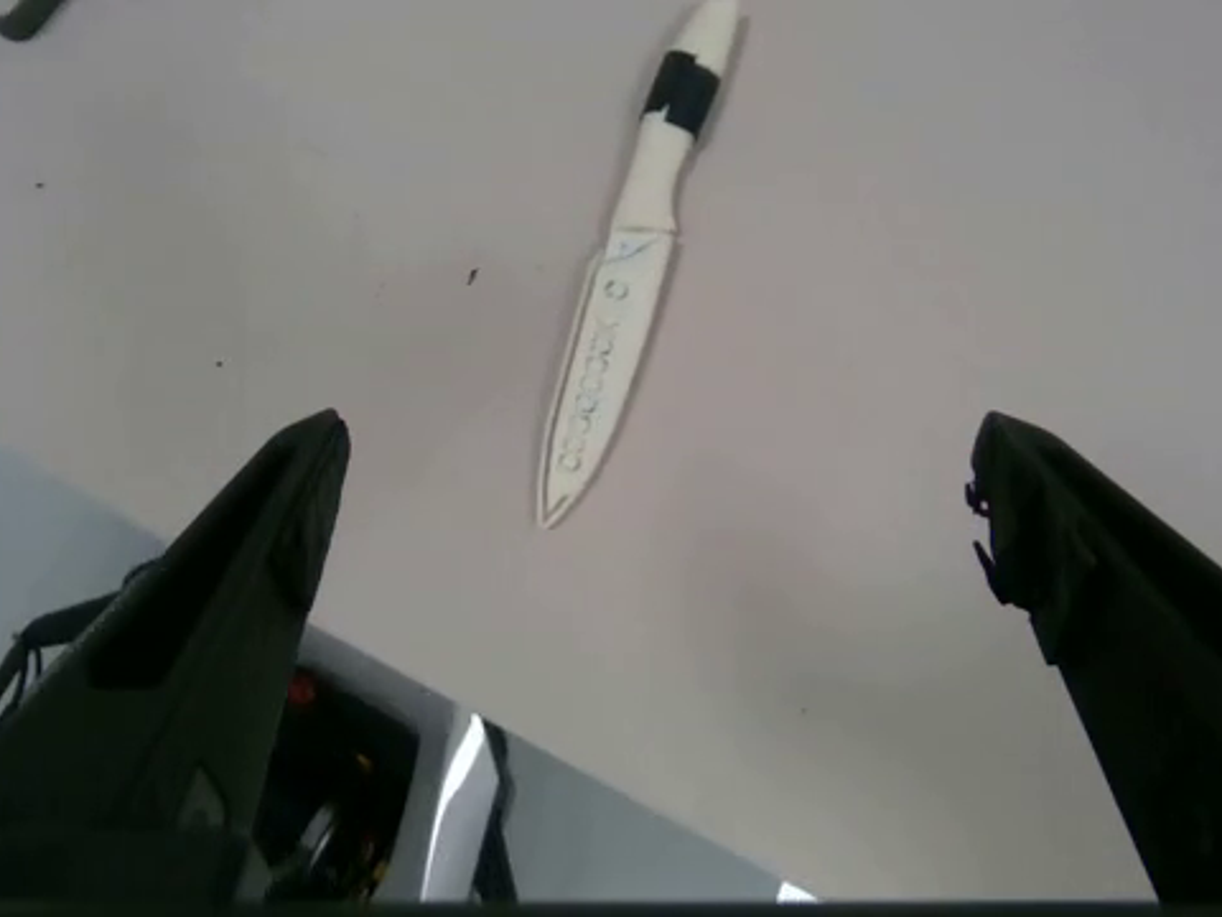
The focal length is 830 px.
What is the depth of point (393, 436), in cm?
26.6
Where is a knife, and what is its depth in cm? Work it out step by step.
Position in the image: (627, 281)
Edges: (600, 252), (668, 272)
Apparent size = √((668 - 600)² + (272 - 252)²) = 71 px
True size ≈ 2.3 cm
Depth = focal length · true size / apparent size = 830 · 2.3 / 71 = 26.9 cm
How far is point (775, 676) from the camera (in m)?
0.255
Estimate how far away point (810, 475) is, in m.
0.261
